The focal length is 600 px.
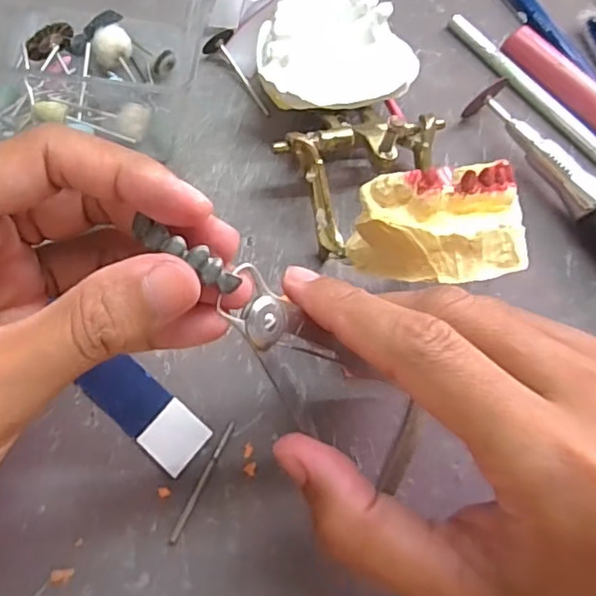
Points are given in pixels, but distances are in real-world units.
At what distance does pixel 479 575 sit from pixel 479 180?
108mm

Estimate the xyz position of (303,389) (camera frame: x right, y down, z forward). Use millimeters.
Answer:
(0, 34, 242)

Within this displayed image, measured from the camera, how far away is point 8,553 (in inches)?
7.85

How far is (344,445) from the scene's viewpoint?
0.783 ft

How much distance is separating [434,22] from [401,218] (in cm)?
18.2

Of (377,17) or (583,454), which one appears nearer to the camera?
(583,454)

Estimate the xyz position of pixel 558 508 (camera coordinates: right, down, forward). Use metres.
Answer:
(0.053, 0.042, 0.145)

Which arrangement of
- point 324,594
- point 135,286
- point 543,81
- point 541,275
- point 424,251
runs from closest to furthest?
point 135,286
point 424,251
point 324,594
point 541,275
point 543,81

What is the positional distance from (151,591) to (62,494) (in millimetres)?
43

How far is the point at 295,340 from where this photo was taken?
0.574 feet

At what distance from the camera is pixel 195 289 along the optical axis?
14.8cm

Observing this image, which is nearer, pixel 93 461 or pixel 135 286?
pixel 135 286

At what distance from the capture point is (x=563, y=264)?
28.7 cm

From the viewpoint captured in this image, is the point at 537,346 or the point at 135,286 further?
the point at 537,346

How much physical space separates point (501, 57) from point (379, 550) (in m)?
0.250

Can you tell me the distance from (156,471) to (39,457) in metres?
0.042

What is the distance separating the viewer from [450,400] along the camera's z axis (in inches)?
6.03

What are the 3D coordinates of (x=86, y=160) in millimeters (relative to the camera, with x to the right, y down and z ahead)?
(-53, -34, 140)

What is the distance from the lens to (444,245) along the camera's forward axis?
19.5cm

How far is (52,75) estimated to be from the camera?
0.819ft

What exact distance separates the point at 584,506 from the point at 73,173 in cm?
13.4

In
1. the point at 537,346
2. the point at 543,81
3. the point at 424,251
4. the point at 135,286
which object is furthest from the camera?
the point at 543,81

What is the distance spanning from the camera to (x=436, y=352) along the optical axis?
0.509 ft
